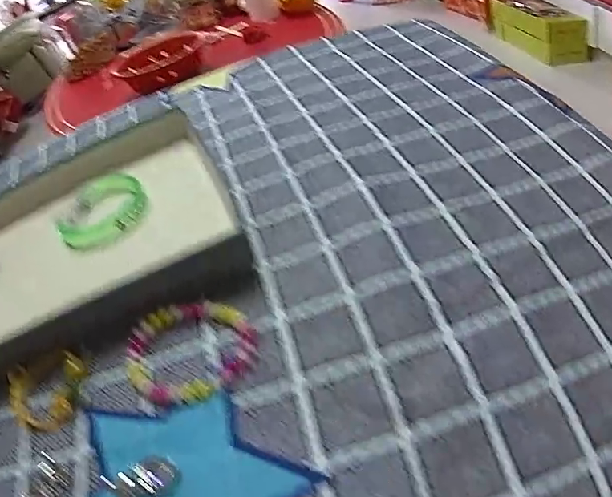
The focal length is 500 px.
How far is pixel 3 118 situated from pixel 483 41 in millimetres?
2182

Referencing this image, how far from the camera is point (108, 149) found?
41.0 cm

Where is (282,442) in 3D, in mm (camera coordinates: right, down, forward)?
(-8, 85, 205)

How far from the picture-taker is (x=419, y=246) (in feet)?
0.92

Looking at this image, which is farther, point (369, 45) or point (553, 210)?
point (369, 45)

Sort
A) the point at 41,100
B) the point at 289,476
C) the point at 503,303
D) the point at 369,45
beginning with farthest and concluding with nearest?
the point at 41,100, the point at 369,45, the point at 503,303, the point at 289,476

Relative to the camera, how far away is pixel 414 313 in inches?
9.66

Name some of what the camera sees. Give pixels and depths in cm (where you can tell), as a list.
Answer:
- pastel bead bracelet (191,352)
- shallow grey tray (34,279): 32.9 cm
- green bangle (104,212)

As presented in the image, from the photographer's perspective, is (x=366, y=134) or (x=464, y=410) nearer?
(x=464, y=410)

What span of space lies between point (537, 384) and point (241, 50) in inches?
35.05

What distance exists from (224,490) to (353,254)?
14.9 cm

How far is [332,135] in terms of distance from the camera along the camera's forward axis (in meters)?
0.39

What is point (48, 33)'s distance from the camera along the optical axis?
7.330ft

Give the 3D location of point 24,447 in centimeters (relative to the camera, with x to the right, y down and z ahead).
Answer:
(-15.3, 10.6, 22.3)

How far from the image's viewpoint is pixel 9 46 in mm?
2036

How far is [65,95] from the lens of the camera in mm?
1064

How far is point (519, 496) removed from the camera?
0.17 metres

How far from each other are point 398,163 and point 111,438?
25.7cm
